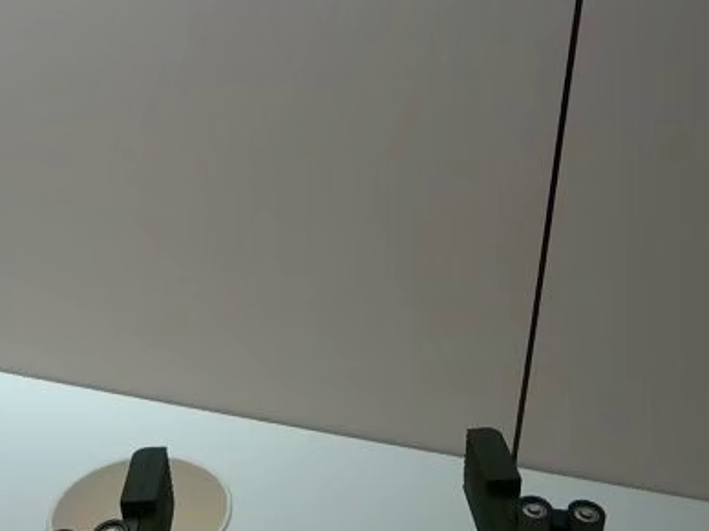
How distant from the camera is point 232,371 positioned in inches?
24.45

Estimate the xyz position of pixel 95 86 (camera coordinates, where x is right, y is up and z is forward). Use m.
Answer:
(-0.200, 0.139, 0.540)

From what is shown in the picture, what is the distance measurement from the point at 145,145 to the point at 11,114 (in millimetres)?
122

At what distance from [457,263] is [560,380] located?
11.9cm

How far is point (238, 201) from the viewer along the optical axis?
0.55 metres

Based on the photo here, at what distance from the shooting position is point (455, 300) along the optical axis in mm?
546

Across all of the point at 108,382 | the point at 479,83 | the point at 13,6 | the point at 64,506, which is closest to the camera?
the point at 64,506

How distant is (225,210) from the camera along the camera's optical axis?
559 mm

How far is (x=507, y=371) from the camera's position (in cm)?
56.0

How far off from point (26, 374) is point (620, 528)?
0.53m

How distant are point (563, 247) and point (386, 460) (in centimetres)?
20.5

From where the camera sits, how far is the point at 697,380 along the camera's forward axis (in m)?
0.53

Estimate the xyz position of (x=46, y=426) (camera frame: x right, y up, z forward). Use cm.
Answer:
(-25.1, -13.1, 57.1)

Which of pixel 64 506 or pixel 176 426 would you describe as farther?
pixel 176 426

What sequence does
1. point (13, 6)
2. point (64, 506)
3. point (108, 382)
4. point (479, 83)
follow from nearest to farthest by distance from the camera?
point (64, 506), point (479, 83), point (13, 6), point (108, 382)

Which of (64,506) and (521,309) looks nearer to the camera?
(64,506)

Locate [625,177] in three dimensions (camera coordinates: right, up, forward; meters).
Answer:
(0.176, 0.058, 0.481)

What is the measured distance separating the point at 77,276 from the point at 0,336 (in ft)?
0.40

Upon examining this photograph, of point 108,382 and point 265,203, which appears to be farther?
point 108,382

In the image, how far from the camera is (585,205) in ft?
1.62

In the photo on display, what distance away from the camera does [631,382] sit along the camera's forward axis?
0.54 metres

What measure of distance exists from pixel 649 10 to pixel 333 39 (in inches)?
7.73

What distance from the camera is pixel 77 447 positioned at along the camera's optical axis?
1.806 ft
